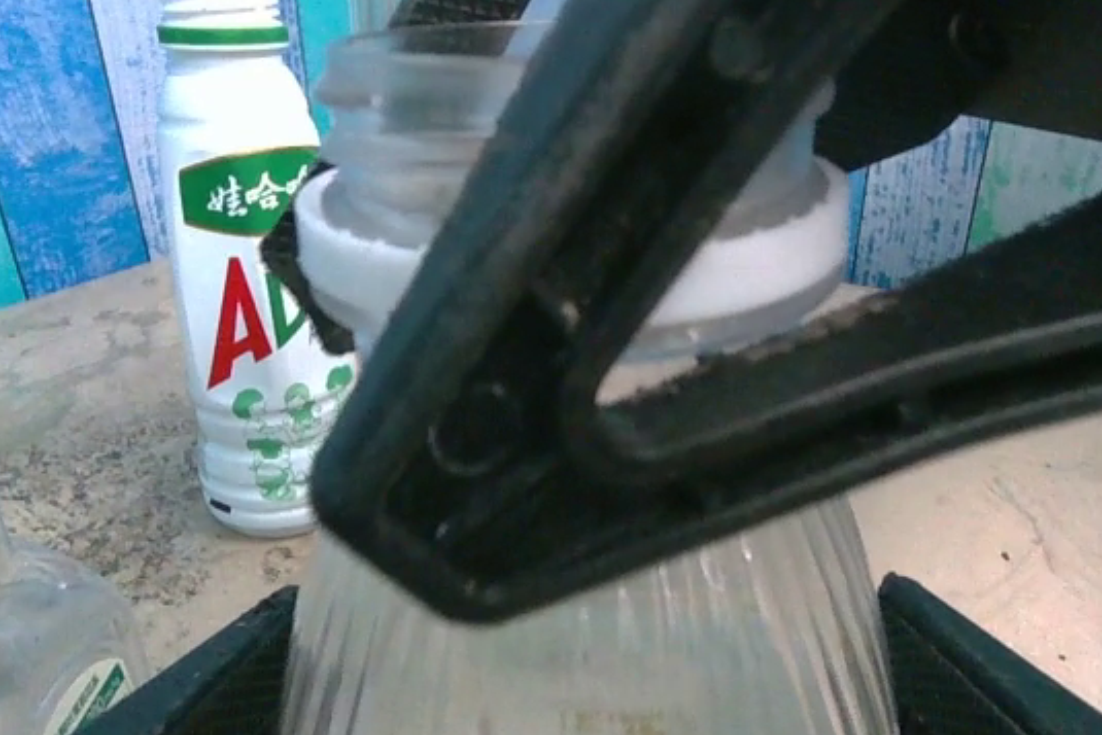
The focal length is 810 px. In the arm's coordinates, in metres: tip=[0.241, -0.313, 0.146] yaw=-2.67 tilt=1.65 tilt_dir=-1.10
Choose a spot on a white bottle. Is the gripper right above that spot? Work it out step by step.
White bottle: pixel (237, 324)
Going straight down, the gripper lands: below the picture
Gap right in the picture ≈ -0.124 m
Gap up in the picture ≈ 0.184 m
Picture right, in the arm's axes = (cos(yaw), sin(yaw)) = (cos(-2.67), sin(-2.67)) = (-0.891, -0.454)
Picture up, in the arm's axes = (-sin(yaw), cos(yaw)) = (0.454, -0.891)
Move = gap right × picture right + gap up × picture up = -0.124 × (-0.891, -0.454) + 0.184 × (0.454, -0.891) = (0.194, -0.108) m
Goal = tip + move = (0.241, -0.313) + (0.194, -0.108) = (0.435, -0.421) m
Distance to move = √(0.194² + (-0.108)²) = 0.222 m
Lined up (within 0.02 m)? 0.222 ≥ 0.02, so no
